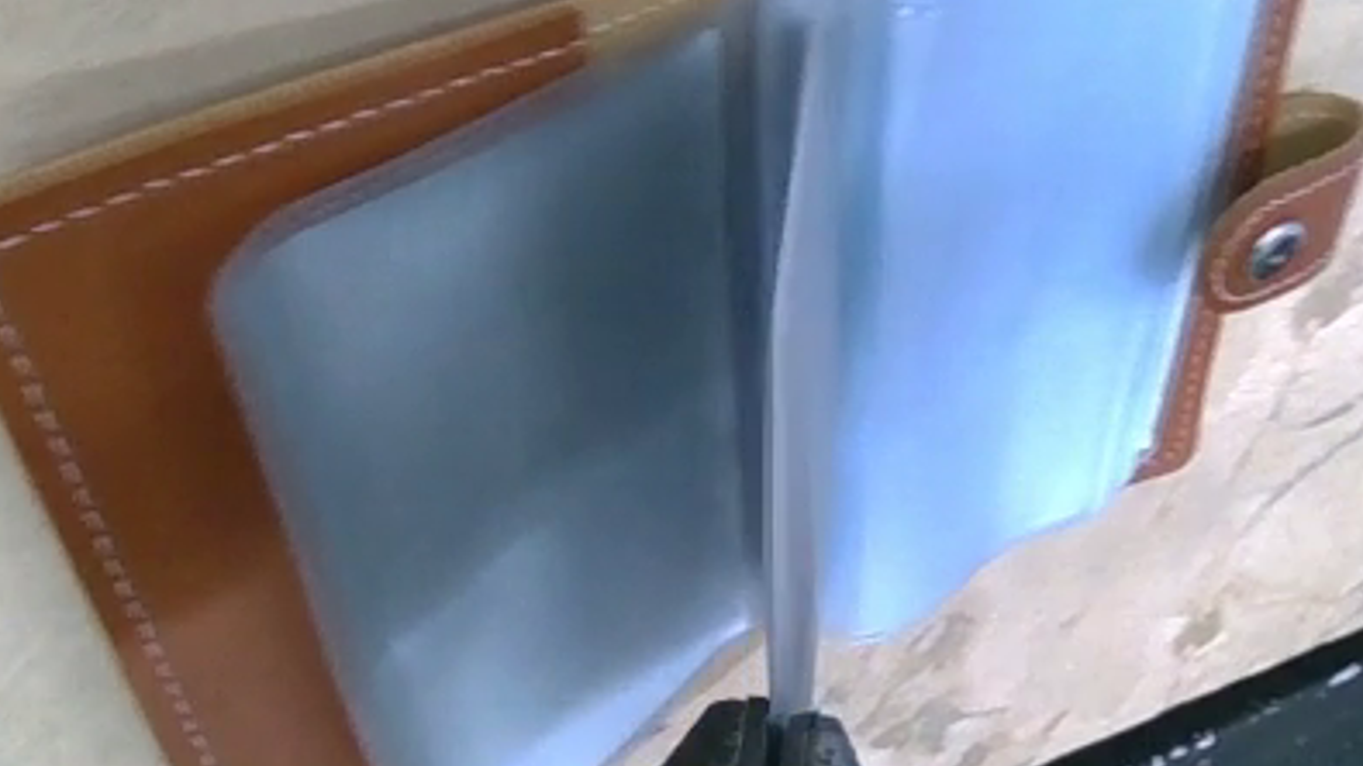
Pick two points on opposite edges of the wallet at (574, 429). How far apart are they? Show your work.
True span ≈ 17.7 cm
Edges: (91, 593), (1356, 165)
Span in the image = sqrt((1356 - 91)^2 + (593 - 165)^2) = 1335 px
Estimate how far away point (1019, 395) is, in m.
0.21
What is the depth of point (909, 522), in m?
0.21
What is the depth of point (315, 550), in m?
0.16
